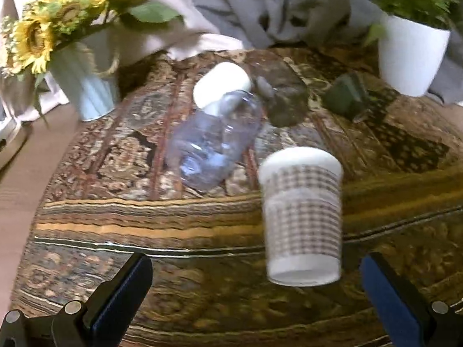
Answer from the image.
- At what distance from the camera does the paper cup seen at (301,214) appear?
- 17.5 centimeters
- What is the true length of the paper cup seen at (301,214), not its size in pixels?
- 10.6 centimeters
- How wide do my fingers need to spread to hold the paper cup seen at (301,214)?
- 6.0 centimeters
